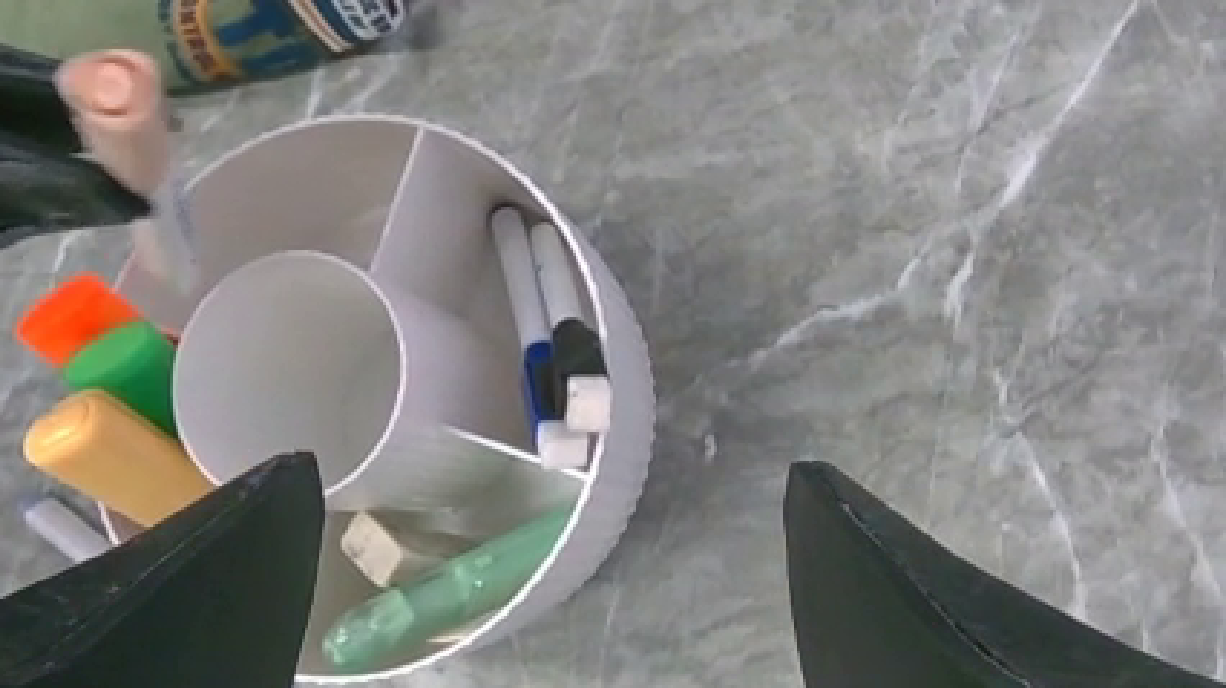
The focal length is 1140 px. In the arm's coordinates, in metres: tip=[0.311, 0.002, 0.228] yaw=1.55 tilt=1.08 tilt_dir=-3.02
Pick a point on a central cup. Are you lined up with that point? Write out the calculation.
Central cup: at (318, 358)
Going straight down, the gripper lands at: (753, 525)
Offset right in the image ≈ -0.117 m
Offset up in the image ≈ 0.048 m
Image right, in the arm's axes = (cos(yaw), sin(yaw)) = (cos(1.55), sin(1.55)) = (0.021, 1.000)
Image up, in the arm's axes = (-sin(yaw), cos(yaw)) = (-1.000, 0.021)
Move = offset right · image right + offset up · image up = -0.117 · (0.021, 1.000) + 0.048 · (-1.000, 0.021) = (-0.050, -0.116) m
Goal = tip + move = (0.311, 0.002) + (-0.050, -0.116) = (0.261, -0.114) m
Length of the move = √((-0.050)² + (-0.116)²) = 0.126 m
Lined up (within 0.02 m)? 0.126 ≥ 0.02, so no
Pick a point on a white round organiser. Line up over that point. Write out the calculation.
White round organiser: at (412, 200)
Going straight down, the gripper lands at: (753, 525)
Offset right in the image ≈ -0.080 m
Offset up in the image ≈ 0.085 m
Image right, in the arm's axes = (cos(yaw), sin(yaw)) = (cos(1.55), sin(1.55)) = (0.021, 1.000)
Image up, in the arm's axes = (-sin(yaw), cos(yaw)) = (-1.000, 0.021)
Move = offset right · image right + offset up · image up = -0.080 · (0.021, 1.000) + 0.085 · (-1.000, 0.021) = (-0.087, -0.078) m
Goal = tip + move = (0.311, 0.002) + (-0.087, -0.078) = (0.224, -0.076) m
Length of the move = √((-0.087)² + (-0.078)²) = 0.117 m
Already lined up (within 0.02 m)? 0.117 ≥ 0.02, so no
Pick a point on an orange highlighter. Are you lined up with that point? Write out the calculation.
Orange highlighter: at (87, 444)
Going straight down, the gripper lands at: (753, 525)
Offset right in the image ≈ -0.138 m
Offset up in the image ≈ 0.016 m
Image right, in the arm's axes = (cos(yaw), sin(yaw)) = (cos(1.55), sin(1.55)) = (0.021, 1.000)
Image up, in the arm's axes = (-sin(yaw), cos(yaw)) = (-1.000, 0.021)
Move = offset right · image right + offset up · image up = -0.138 · (0.021, 1.000) + 0.016 · (-1.000, 0.021) = (-0.019, -0.138) m
Goal = tip + move = (0.311, 0.002) + (-0.019, -0.138) = (0.292, -0.136) m
Length of the move = √((-0.019)² + (-0.138)²) = 0.139 m
Lined up (within 0.02 m)? 0.139 ≥ 0.02, so no
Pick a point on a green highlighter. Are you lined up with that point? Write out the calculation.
Green highlighter: at (125, 364)
Going straight down, the gripper lands at: (753, 525)
Offset right in the image ≈ -0.138 m
Offset up in the image ≈ 0.037 m
Image right, in the arm's axes = (cos(yaw), sin(yaw)) = (cos(1.55), sin(1.55)) = (0.021, 1.000)
Image up, in the arm's axes = (-sin(yaw), cos(yaw)) = (-1.000, 0.021)
Move = offset right · image right + offset up · image up = -0.138 · (0.021, 1.000) + 0.037 · (-1.000, 0.021) = (-0.040, -0.137) m
Goal = tip + move = (0.311, 0.002) + (-0.040, -0.137) = (0.271, -0.135) m
Length of the move = √((-0.040)² + (-0.137)²) = 0.143 m
Lined up (within 0.02 m)? 0.143 ≥ 0.02, so no
